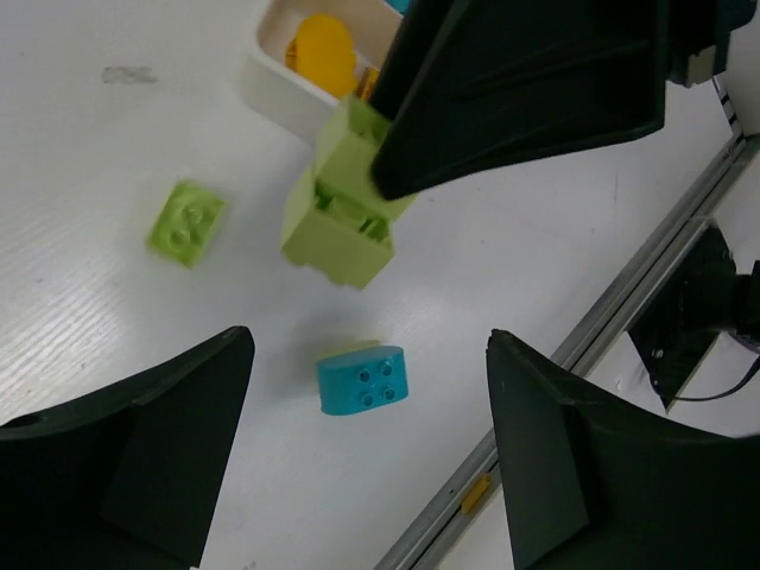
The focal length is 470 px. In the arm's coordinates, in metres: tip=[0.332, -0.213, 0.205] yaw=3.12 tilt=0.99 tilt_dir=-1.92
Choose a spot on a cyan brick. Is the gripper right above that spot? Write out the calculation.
Cyan brick: pixel (362, 380)
Going straight down, the gripper lands at: (250, 320)
Error right in the picture ≈ 0.060 m
Error up in the picture ≈ -0.036 m
Picture right, in the arm's axes = (cos(yaw), sin(yaw)) = (cos(3.12), sin(3.12)) = (-1.000, 0.022)
Picture up, in the arm's axes = (-sin(yaw), cos(yaw)) = (-0.022, -1.000)
Move = error right × picture right + error up × picture up = 0.060 × (-1.000, 0.022) + (-0.036) × (-0.022, -1.000) = (-0.059, 0.037) m
Target = tip + move = (0.332, -0.213) + (-0.059, 0.037) = (0.273, -0.176) m
Length of the move = √((-0.059)² + 0.037²) = 0.070 m
Lined up (within 0.02 m)? 0.070 ≥ 0.02, so no
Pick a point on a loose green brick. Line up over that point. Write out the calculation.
Loose green brick: pixel (185, 225)
Going straight down, the gripper lands at: (250, 320)
Error right in the picture ≈ -0.044 m
Error up in the picture ≈ 0.060 m
Picture right, in the arm's axes = (cos(yaw), sin(yaw)) = (cos(3.12), sin(3.12)) = (-1.000, 0.022)
Picture up, in the arm's axes = (-sin(yaw), cos(yaw)) = (-0.022, -1.000)
Move = error right × picture right + error up × picture up = -0.044 × (-1.000, 0.022) + 0.060 × (-0.022, -1.000) = (0.043, -0.061) m
Target = tip + move = (0.332, -0.213) + (0.043, -0.061) = (0.375, -0.274) m
Length of the move = √(0.043² + (-0.061)²) = 0.075 m
Lined up before moving (within 0.02 m)? 0.075 ≥ 0.02, so no
